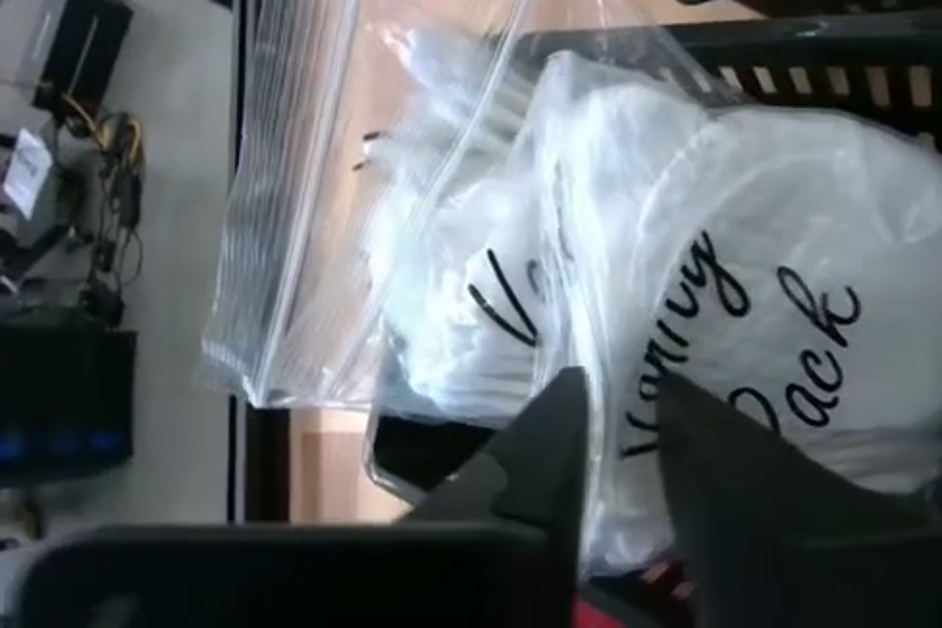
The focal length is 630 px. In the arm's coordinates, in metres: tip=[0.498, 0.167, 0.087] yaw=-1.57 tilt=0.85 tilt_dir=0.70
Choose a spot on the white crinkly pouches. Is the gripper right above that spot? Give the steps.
White crinkly pouches: at (752, 301)
Where the gripper would land: (621, 395)
Gap right in the image ≈ 0.023 m
Gap up in the image ≈ 0.015 m
Image right, in the arm's axes = (cos(yaw), sin(yaw)) = (cos(-1.57), sin(-1.57)) = (0.001, -1.000)
Image up, in the arm's axes = (-sin(yaw), cos(yaw)) = (1.000, 0.001)
Move = gap right · image right + gap up · image up = 0.023 · (0.001, -1.000) + 0.015 · (1.000, 0.001) = (0.015, -0.023) m
Goal = tip + move = (0.498, 0.167) + (0.015, -0.023) = (0.513, 0.144) m
Length of the move = √(0.015² + (-0.023)²) = 0.027 m
Lined up (within 0.02 m)? 0.027 ≥ 0.02, so no
